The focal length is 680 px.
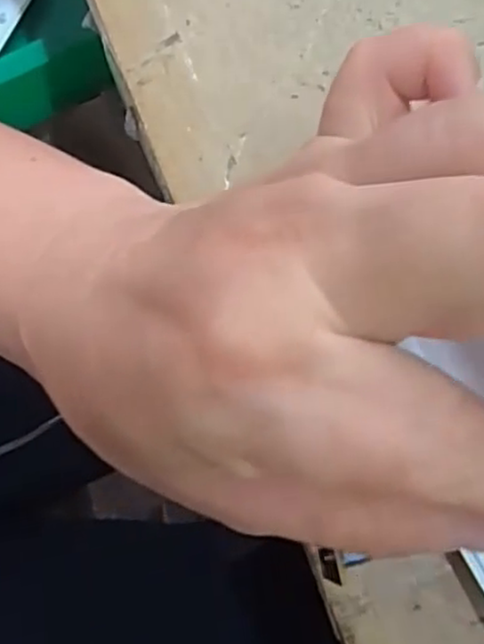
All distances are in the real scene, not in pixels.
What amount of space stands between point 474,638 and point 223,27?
0.19 m

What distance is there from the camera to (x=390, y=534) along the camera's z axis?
5.28 inches

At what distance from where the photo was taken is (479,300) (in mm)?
96

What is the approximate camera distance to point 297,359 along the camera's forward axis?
0.349 ft

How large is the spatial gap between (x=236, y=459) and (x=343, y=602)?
9.1 centimetres

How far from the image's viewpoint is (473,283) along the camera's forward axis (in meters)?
0.10

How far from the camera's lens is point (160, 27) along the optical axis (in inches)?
8.08

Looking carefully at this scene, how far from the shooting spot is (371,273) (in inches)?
4.02

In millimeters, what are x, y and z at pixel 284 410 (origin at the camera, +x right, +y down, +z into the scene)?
(7, 13, 107)

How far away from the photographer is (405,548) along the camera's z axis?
13.8 centimetres

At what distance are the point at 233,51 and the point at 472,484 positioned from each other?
0.15 m

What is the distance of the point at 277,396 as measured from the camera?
10.7cm

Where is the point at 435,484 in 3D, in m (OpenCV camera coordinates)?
(0.030, 0.025, 0.110)

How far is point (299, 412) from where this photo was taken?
10.7 centimetres

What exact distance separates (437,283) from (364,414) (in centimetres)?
2.4

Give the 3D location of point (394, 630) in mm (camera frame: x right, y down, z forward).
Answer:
(39, 76, 185)

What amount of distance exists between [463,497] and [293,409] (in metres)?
0.03
